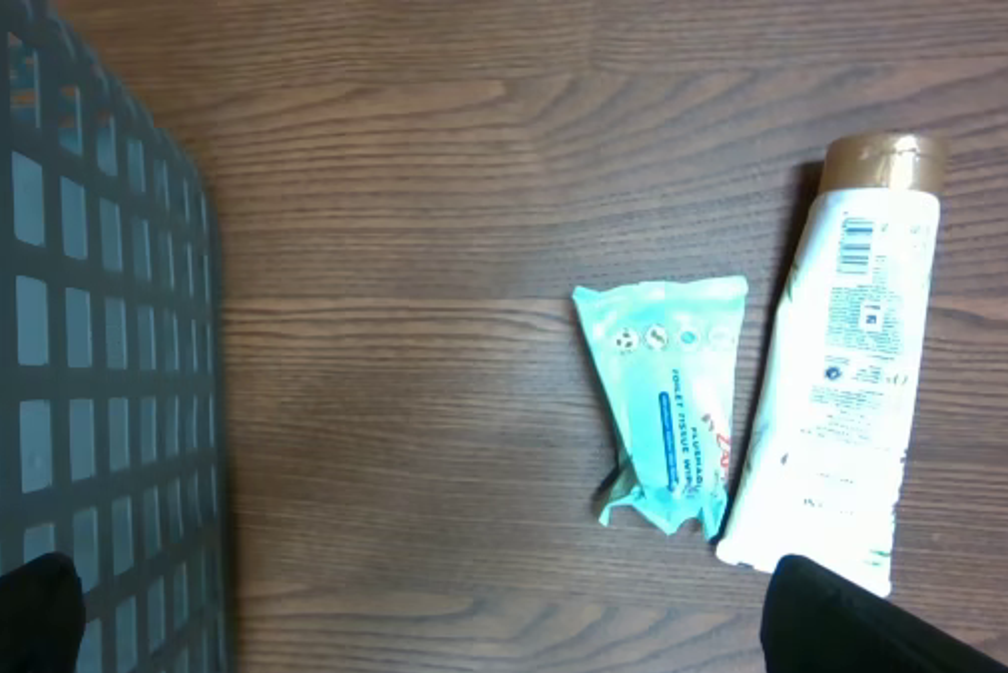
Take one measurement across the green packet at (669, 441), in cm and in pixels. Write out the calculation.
Actual size ≈ 12.1 cm
Endpoints: (659, 283), (676, 530)
Apparent size = √((676 - 659)² + (530 - 283)²) = 248 px
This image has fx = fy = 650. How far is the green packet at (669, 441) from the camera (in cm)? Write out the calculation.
Depth = focal length × actual size / apparent size = 650 × 12.1 / 248 = 31.7 cm
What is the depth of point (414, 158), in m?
0.365
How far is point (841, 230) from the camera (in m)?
0.298
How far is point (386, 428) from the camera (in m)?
0.364
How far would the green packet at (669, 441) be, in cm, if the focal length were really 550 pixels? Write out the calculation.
Depth = focal length × actual size / apparent size = 550 × 12.1 / 248 = 26.8 cm
